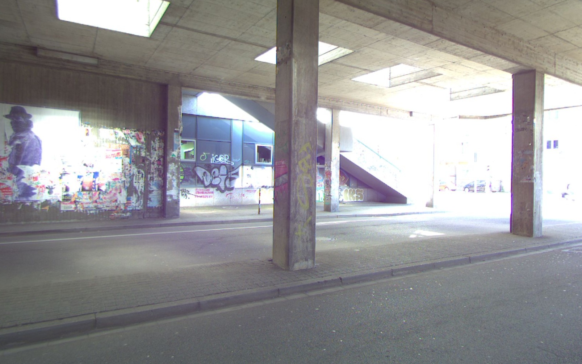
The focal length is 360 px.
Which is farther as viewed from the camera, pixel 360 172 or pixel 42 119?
pixel 360 172

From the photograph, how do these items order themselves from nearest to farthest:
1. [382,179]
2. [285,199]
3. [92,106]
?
[285,199]
[92,106]
[382,179]

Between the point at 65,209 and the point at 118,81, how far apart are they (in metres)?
4.18

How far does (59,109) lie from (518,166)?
42.7 feet

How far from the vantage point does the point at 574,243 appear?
8.21m

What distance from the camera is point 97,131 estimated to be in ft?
36.8

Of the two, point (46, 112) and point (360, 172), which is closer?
point (46, 112)

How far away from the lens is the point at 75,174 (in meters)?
10.9

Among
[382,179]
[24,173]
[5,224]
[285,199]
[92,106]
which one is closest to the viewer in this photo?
[285,199]

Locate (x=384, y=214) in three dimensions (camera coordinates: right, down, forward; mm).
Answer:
(3900, 1315, 14953)

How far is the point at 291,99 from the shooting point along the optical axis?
204 inches

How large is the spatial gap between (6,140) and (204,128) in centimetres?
776

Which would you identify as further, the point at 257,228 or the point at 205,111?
the point at 205,111

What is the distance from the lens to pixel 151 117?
12.1 m

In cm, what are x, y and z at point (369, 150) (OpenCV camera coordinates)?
(486, -190, 2209)

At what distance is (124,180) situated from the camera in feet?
38.3

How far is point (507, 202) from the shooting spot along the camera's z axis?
953 centimetres

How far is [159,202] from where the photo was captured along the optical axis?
12273mm

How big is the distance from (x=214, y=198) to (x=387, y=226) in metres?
8.95

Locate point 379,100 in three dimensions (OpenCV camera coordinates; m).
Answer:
(4.11, -3.64, 16.55)

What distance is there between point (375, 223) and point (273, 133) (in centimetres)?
699

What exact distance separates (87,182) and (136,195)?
1508 mm

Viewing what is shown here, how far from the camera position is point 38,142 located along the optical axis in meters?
10.4
